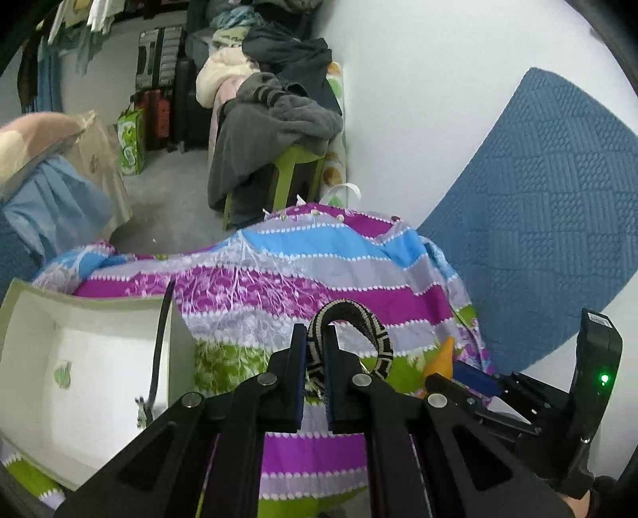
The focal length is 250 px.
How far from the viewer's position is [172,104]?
40.63 inches

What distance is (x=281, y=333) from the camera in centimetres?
29.6

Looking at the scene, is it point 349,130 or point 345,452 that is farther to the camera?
point 349,130

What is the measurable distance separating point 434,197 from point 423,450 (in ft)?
1.79

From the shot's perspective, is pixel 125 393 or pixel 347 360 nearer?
pixel 347 360

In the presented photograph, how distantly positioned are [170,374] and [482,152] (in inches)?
20.30

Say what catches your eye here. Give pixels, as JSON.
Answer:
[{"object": "woven black-and-cream bangle", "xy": [351, 331]}]

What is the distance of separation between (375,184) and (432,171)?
0.788 feet

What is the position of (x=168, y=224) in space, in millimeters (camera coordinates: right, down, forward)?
(-608, -179, 894)

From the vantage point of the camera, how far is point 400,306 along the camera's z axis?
0.37 meters

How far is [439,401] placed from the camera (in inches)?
2.47

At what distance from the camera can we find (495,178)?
31.0cm

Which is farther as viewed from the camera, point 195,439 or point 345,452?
point 345,452

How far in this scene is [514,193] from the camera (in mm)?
281

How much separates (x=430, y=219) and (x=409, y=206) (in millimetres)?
152

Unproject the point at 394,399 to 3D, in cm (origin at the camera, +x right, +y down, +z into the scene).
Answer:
(2.7, 4.3, 6.9)

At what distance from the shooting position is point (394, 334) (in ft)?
1.13

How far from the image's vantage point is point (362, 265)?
0.40m
